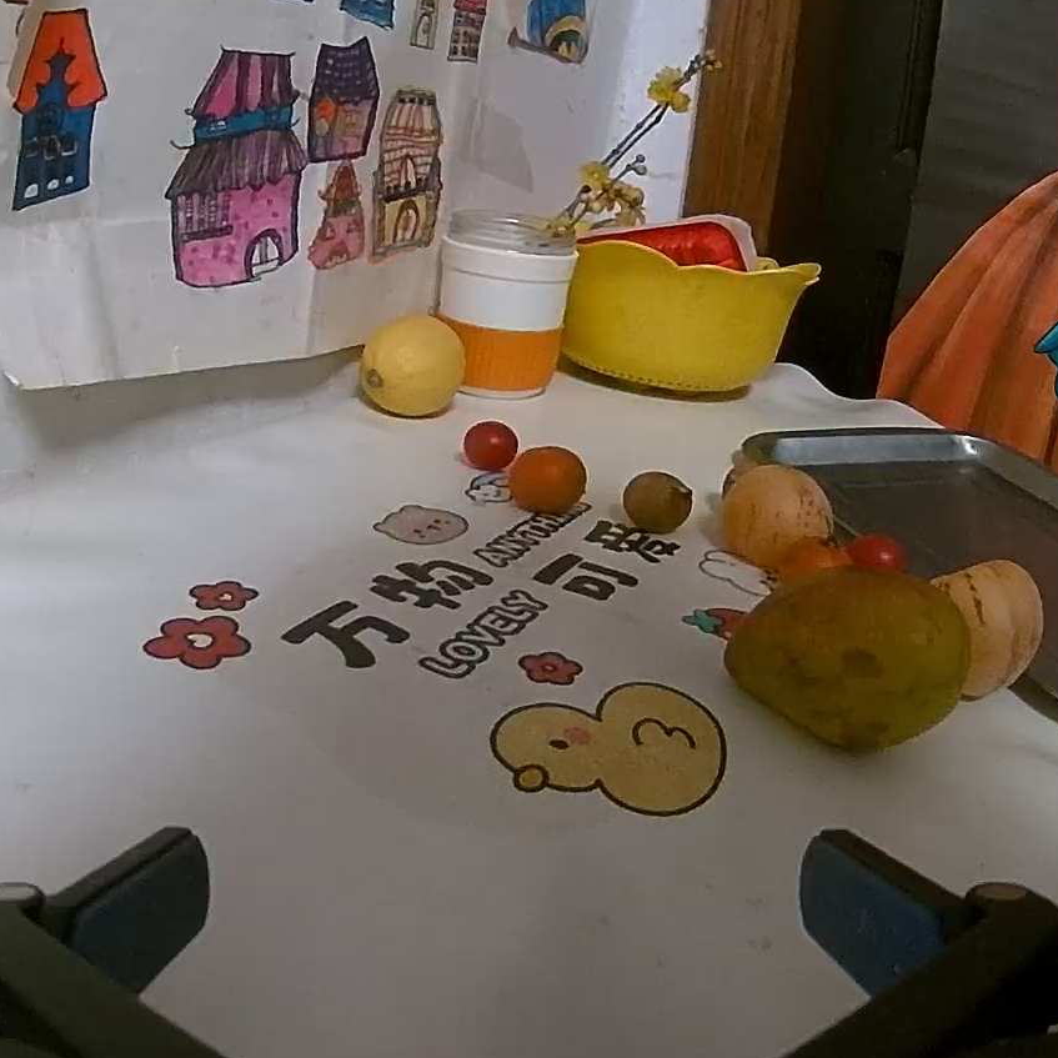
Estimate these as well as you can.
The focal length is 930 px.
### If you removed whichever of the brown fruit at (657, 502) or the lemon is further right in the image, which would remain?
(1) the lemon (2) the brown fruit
(1) the lemon

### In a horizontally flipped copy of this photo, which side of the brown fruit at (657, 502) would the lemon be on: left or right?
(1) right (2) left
(1) right

